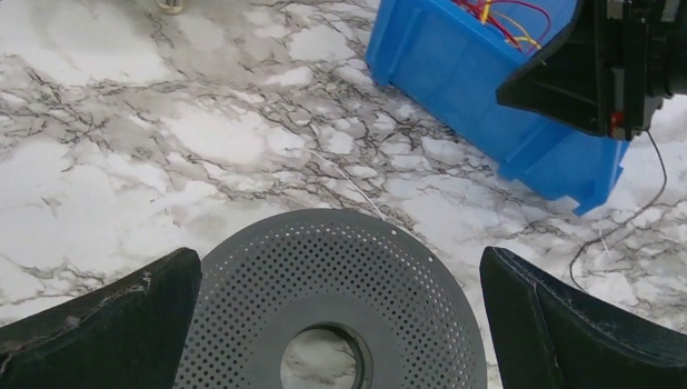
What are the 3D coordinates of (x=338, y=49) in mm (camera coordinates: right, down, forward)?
(-4, -132, 439)

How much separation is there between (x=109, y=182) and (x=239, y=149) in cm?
9.9

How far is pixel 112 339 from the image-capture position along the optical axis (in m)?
0.10

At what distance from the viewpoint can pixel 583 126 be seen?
0.29m

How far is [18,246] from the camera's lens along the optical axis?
344 mm

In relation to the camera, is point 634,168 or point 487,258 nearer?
point 487,258

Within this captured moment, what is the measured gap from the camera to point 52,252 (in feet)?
1.14

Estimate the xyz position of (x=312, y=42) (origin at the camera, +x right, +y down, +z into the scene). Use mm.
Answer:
(-27, -137, 437)

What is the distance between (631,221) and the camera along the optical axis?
42.3 cm

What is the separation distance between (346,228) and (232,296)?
0.08m

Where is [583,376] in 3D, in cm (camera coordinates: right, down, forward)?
(4.2, 3.2, 8.1)

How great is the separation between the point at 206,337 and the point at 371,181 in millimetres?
184

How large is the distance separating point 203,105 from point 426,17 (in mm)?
191

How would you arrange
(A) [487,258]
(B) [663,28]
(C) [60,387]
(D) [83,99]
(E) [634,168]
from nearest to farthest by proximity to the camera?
1. (C) [60,387]
2. (A) [487,258]
3. (B) [663,28]
4. (D) [83,99]
5. (E) [634,168]

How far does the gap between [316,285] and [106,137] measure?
0.21 metres

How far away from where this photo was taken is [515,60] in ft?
1.02

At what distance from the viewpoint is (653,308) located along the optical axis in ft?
1.30

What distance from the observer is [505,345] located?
12.4cm

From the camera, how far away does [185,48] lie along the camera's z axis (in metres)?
0.42

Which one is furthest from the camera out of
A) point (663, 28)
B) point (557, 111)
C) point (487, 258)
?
point (557, 111)

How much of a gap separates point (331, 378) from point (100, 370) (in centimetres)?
27.0

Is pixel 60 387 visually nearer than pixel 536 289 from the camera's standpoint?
Yes

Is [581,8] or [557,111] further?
[557,111]
